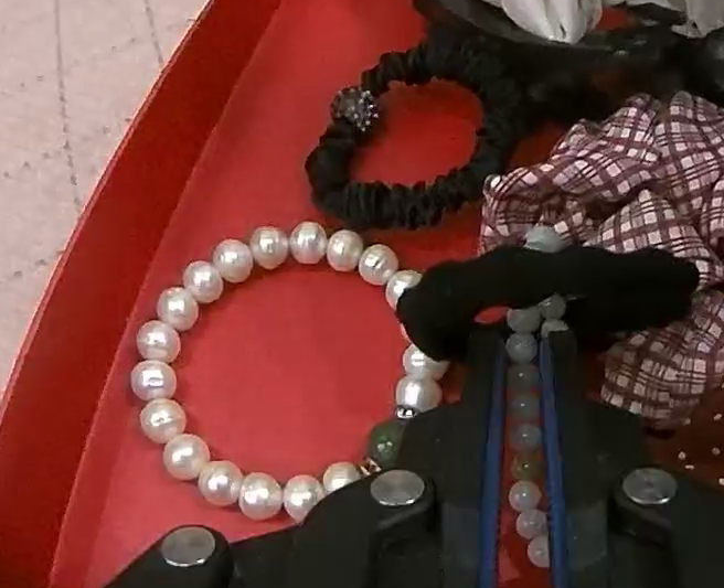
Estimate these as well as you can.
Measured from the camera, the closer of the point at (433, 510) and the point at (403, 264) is the point at (433, 510).
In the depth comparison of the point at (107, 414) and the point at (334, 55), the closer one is the point at (107, 414).
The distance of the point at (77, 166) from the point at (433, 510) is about 14.9 centimetres.
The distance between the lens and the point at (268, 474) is 13.9 centimetres.
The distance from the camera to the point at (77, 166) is 18.2 centimetres.
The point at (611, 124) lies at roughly 14.7 centimetres from the camera.
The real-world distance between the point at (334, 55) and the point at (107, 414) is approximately 12.1 centimetres.
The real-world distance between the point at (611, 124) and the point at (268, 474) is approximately 11.1 centimetres.
